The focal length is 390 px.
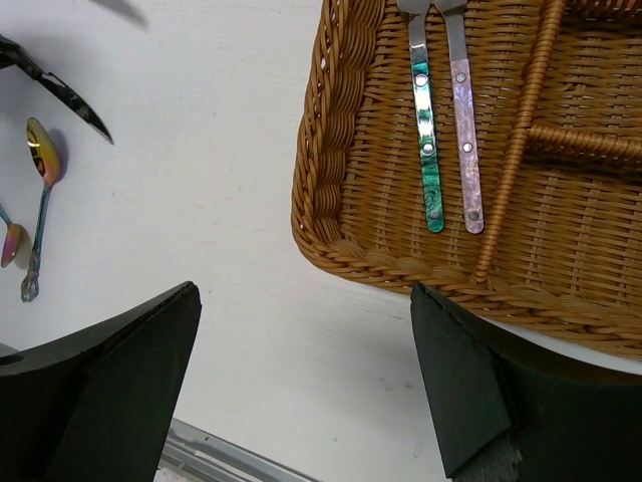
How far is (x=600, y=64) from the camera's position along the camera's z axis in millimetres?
243

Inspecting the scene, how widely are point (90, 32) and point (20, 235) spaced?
231 mm

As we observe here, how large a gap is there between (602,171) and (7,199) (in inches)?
22.50

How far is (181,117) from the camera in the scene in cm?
35.7

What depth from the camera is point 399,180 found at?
29.1 cm

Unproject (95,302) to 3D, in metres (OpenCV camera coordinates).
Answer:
(-0.236, 0.058, 0.408)

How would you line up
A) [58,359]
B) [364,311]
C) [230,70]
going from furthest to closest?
[230,70] → [364,311] → [58,359]

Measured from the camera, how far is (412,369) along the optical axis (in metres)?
0.300

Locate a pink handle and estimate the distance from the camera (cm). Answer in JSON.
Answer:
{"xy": [466, 151], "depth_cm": 26.3}

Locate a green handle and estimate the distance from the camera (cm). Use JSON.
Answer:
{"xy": [428, 151], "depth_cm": 27.1}

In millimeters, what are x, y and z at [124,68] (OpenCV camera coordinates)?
(-189, -172, 375)

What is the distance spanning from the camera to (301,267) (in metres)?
0.326

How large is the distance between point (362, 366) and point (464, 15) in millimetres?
266

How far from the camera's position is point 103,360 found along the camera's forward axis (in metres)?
0.083

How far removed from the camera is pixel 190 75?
0.350m

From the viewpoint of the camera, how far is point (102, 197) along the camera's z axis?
39.5 cm

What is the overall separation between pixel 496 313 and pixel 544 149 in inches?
4.16

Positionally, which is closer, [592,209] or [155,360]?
[155,360]

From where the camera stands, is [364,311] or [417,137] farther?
[364,311]
